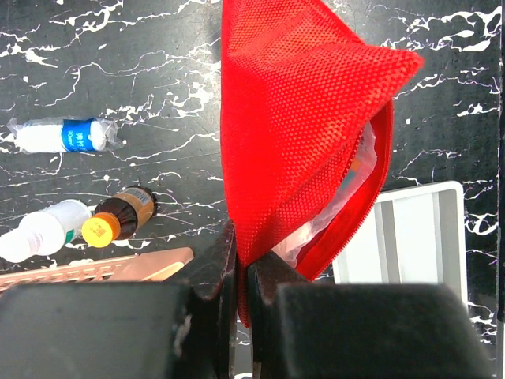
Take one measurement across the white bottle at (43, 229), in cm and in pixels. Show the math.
Real size ≈ 4.4 cm
Opposite edges: (37, 211), (52, 253)
Apparent size = √((52 − 37)² + (253 − 211)²) = 45 px
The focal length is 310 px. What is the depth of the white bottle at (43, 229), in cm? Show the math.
Distance from the camera = focal length × real size ÷ apparent size = 310 × 4.4 ÷ 45 = 30.3 cm
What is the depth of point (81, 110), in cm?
34.5
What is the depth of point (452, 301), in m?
0.03
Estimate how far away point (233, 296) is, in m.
0.09
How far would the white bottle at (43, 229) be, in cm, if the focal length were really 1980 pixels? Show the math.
Distance from the camera = focal length × real size ÷ apparent size = 1980 × 4.4 ÷ 45 = 193.6 cm
